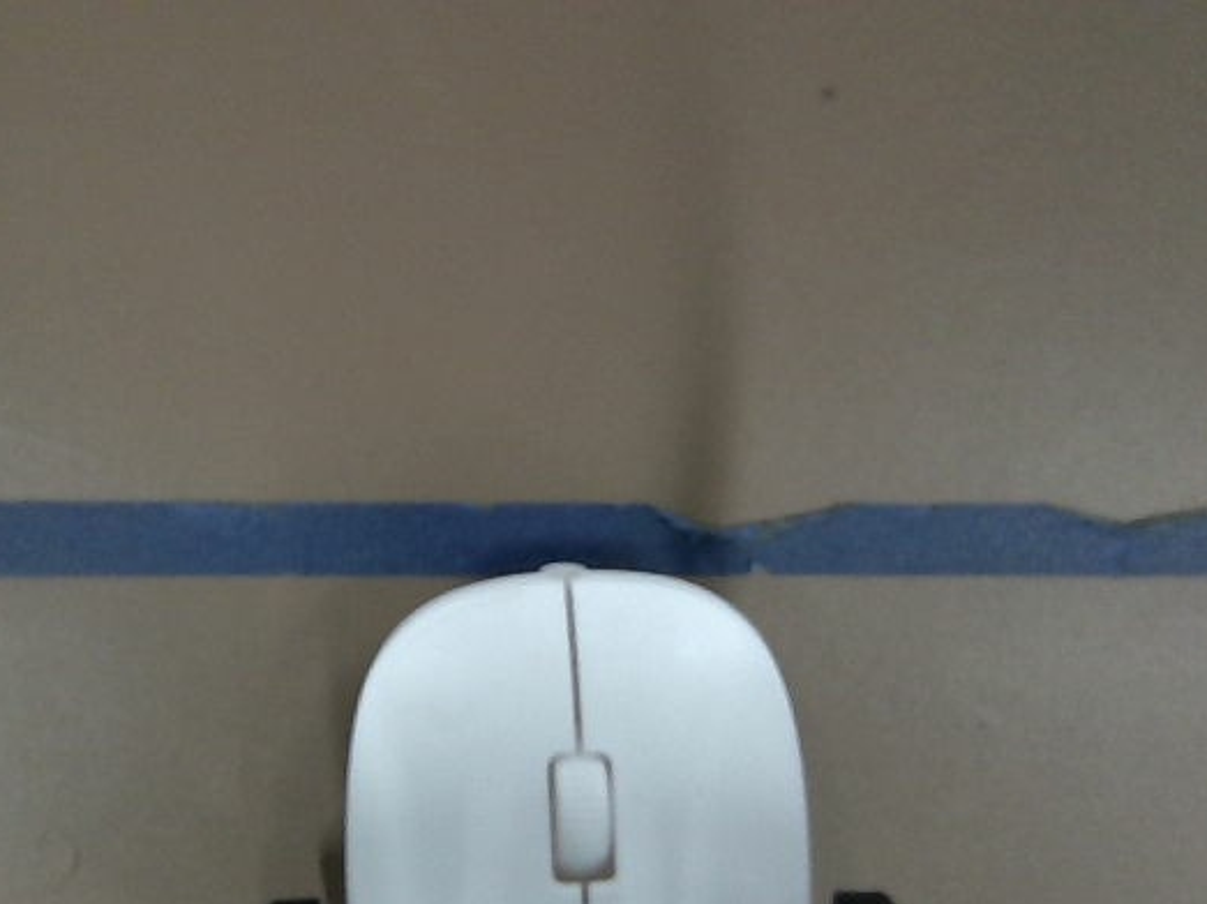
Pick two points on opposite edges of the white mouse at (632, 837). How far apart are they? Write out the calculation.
True span: about 5.7 cm
Edge pixels: (347, 837), (806, 837)
Span in the image = 806 - 347 = 459 px
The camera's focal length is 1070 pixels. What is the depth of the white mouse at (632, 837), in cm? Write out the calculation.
Distance = focal length * true span / span in the image = 1070 * 5.7 / 459 = 13.3 cm
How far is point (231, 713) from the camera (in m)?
0.147
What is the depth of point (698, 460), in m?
0.141
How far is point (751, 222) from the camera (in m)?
0.134
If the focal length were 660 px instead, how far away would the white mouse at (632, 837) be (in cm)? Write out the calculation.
Distance = focal length * true span / span in the image = 660 * 5.7 / 459 = 8.2 cm
